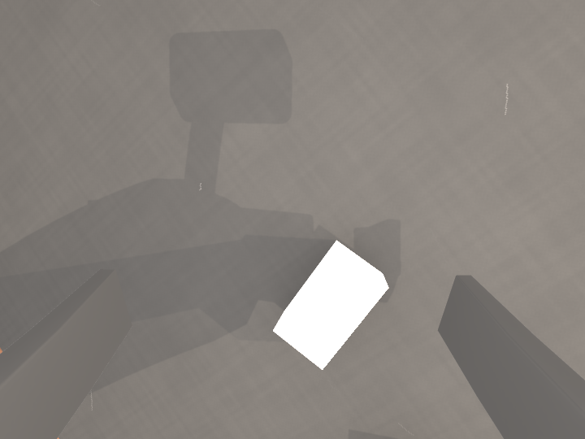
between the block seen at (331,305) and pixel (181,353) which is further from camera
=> Pixel (181,353).
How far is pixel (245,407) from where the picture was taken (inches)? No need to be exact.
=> Somewhere near 6 inches.
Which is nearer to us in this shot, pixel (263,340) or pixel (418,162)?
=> Pixel (418,162), it seems.
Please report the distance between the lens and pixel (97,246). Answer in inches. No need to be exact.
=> Depth: 6 inches.
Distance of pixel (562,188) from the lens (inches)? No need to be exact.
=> Around 5 inches.
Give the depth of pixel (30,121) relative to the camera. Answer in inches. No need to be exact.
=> 6 inches, roughly.
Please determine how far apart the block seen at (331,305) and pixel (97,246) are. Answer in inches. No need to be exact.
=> I get 5 inches.
